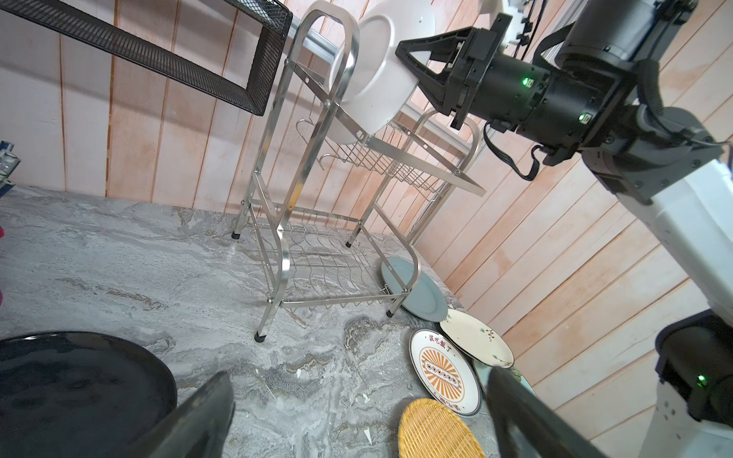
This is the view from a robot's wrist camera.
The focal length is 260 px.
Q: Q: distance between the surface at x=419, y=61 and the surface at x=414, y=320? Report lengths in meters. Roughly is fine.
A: 0.52 m
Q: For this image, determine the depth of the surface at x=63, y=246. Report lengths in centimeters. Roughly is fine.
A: 36 cm
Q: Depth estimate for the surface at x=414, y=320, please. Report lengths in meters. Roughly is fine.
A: 0.64 m
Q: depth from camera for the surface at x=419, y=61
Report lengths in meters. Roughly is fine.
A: 0.29 m
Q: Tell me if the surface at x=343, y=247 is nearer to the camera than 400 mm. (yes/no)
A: No
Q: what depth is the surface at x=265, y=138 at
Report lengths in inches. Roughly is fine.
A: 18 in
